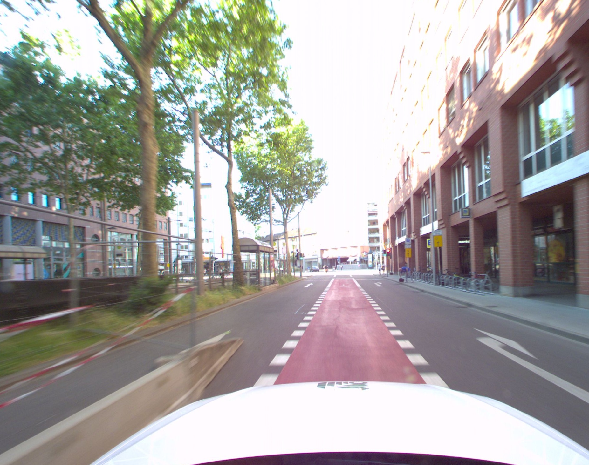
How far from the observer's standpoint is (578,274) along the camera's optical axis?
7.75 m

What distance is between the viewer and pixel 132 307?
8.89m

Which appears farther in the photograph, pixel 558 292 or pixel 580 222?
pixel 558 292

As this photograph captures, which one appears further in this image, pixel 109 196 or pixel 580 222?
pixel 109 196

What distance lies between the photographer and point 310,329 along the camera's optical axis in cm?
713

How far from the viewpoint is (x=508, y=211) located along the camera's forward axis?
37.0 ft

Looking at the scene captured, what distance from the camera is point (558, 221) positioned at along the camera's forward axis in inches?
448

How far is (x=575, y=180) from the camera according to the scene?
319 inches

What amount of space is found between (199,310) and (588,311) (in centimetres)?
1135

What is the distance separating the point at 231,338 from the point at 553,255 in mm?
16663

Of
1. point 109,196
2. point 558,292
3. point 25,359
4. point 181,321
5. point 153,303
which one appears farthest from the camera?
point 109,196

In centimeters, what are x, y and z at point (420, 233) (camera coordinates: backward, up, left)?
(-2550, -6, -1101)

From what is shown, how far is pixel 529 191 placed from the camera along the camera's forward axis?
1007 cm

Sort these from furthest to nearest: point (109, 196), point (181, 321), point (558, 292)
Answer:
point (109, 196), point (558, 292), point (181, 321)

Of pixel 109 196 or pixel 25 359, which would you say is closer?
pixel 25 359

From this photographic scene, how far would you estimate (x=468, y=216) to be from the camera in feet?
50.1

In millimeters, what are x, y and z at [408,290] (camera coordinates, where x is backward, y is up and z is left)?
(-17338, -3392, -6885)

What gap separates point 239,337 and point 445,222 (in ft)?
54.4

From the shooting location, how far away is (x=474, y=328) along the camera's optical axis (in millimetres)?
6421

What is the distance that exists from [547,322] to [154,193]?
35.1 feet

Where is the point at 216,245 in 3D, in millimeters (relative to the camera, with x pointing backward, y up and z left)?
(-83233, -3787, 19336)

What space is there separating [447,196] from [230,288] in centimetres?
1406

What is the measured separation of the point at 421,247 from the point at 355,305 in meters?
16.9
